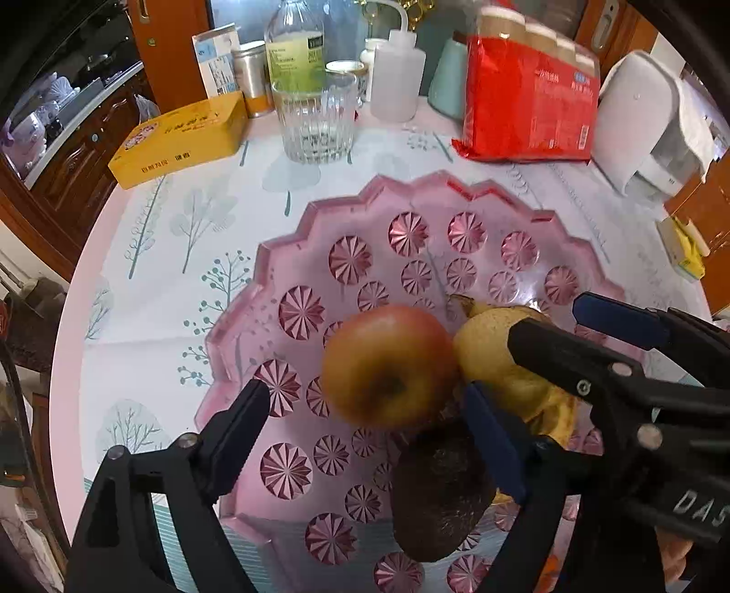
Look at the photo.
- Range to the pink scalloped plate near (292, 255)?
- About 5.7 inches
- Length of the straight line joining the pink scalloped plate near (292, 255) and the dark avocado near (440, 492)?
- About 5.5 inches
- How far from the camera would you say the dark avocado near (440, 492) is?
- About 4.1 inches
